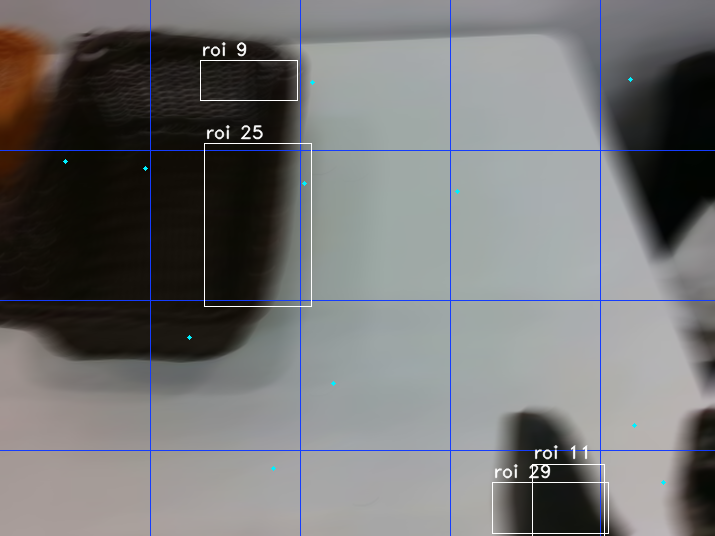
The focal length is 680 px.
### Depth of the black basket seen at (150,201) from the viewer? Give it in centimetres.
62 centimeters

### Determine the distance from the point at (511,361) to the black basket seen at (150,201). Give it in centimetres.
35 centimeters

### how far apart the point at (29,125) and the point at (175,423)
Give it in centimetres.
31 centimeters

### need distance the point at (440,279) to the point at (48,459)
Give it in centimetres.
33 centimeters

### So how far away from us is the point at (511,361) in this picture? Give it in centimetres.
53 centimeters

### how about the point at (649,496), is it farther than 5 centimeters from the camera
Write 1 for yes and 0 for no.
1

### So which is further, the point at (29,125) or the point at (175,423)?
the point at (29,125)

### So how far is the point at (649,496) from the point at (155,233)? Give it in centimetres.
54 centimeters

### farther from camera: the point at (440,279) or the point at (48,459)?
the point at (440,279)

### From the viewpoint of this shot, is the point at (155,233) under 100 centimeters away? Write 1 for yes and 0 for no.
1

